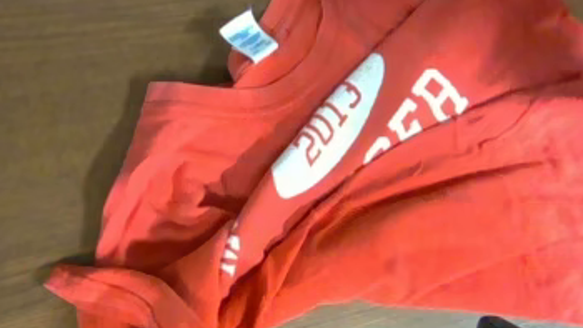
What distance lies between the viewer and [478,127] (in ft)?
1.623

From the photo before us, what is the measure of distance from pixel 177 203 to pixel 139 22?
142mm

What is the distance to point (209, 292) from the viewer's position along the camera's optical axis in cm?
33.6

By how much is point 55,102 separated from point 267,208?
16.9 centimetres

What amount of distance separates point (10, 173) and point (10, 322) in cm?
9.8

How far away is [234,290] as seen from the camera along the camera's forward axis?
381 millimetres

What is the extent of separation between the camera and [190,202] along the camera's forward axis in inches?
15.10

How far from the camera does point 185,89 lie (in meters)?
0.382

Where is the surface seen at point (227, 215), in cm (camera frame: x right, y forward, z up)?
(-4.7, 38.6, -3.7)

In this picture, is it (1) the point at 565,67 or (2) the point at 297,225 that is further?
(1) the point at 565,67

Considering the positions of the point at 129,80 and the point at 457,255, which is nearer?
the point at 129,80

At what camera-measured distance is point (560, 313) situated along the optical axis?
1.613 ft

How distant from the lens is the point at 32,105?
0.359m

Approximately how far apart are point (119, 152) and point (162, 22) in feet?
0.354

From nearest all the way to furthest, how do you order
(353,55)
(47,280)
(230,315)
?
(47,280) < (230,315) < (353,55)

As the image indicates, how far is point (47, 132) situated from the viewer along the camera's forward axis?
1.180 ft

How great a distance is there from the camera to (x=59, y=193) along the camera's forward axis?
356 mm

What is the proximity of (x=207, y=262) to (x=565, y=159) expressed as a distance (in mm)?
354

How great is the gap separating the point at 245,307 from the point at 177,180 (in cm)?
10.1

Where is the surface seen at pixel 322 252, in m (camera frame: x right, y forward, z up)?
(0.021, 0.414, -0.066)

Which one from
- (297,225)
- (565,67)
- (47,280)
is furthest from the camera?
(565,67)

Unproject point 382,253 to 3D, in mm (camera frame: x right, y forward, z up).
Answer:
(68, 436, -70)

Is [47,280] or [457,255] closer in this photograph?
[47,280]
